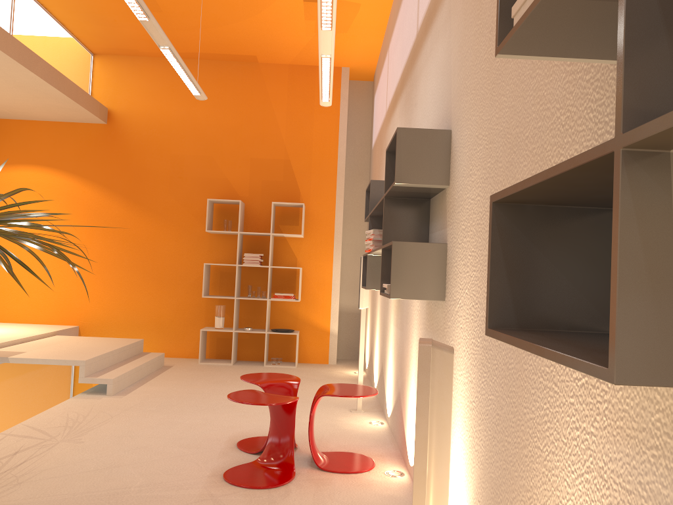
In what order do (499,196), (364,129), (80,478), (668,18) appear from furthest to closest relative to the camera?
(364,129) > (80,478) > (499,196) > (668,18)

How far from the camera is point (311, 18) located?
6.19m

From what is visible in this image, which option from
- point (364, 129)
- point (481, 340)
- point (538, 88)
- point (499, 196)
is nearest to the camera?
point (499, 196)

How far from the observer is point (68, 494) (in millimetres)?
2912

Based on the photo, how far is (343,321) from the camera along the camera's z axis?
797cm

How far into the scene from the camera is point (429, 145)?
2.68 meters

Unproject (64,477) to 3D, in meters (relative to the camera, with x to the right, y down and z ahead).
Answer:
(-1.46, 1.21, 3.13)

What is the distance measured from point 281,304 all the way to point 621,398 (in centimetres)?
652

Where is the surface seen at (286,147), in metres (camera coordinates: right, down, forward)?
(-0.65, -1.36, 7.54)

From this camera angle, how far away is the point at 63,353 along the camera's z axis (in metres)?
5.46

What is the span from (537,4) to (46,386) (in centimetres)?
711

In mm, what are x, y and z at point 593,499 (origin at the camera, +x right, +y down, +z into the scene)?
(514, 495, 1168)

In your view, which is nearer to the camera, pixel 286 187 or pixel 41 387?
pixel 41 387

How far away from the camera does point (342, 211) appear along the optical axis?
752cm

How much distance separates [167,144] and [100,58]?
1.42 metres

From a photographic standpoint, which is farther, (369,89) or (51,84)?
(369,89)

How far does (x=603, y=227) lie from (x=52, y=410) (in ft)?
14.9

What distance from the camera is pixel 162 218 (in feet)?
24.5

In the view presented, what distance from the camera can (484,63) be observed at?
2.16m

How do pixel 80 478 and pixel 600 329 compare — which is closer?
pixel 600 329

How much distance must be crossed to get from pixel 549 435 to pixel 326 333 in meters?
6.13

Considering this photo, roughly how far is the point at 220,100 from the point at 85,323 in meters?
3.32

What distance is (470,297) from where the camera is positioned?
2.21 meters
